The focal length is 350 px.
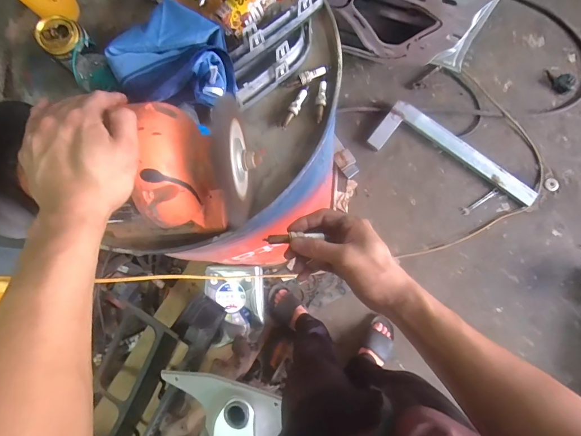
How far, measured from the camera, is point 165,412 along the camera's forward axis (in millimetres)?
1138

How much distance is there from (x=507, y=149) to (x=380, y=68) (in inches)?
24.99

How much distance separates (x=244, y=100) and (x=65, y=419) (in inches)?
17.66

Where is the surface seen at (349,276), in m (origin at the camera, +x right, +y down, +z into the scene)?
(0.064, 0.063, 0.379)

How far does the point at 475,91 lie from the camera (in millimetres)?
1487

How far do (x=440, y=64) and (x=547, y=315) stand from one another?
3.580 feet

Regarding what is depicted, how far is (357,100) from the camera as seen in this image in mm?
1525

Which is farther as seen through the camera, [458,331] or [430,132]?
[430,132]

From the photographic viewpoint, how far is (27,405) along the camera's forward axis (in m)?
0.23

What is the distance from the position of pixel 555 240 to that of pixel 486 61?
807 mm

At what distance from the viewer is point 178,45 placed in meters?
0.51

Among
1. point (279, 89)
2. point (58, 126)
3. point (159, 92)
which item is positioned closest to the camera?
point (58, 126)

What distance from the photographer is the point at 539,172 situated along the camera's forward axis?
4.563 feet

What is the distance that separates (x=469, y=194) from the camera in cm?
141.3

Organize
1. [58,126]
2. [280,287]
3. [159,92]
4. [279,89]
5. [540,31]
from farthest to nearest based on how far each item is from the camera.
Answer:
[540,31]
[280,287]
[279,89]
[159,92]
[58,126]

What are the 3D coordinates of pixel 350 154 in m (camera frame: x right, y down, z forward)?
(0.249, -0.260, 1.444)

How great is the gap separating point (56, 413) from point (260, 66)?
481 mm

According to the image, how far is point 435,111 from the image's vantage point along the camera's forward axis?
1.50 metres

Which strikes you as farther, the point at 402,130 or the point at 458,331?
the point at 402,130

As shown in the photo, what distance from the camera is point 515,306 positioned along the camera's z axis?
4.364ft

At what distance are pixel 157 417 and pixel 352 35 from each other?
5.170 feet

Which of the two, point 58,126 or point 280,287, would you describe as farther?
point 280,287

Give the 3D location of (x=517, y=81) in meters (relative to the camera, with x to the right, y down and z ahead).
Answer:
(1.005, -0.603, 1.530)
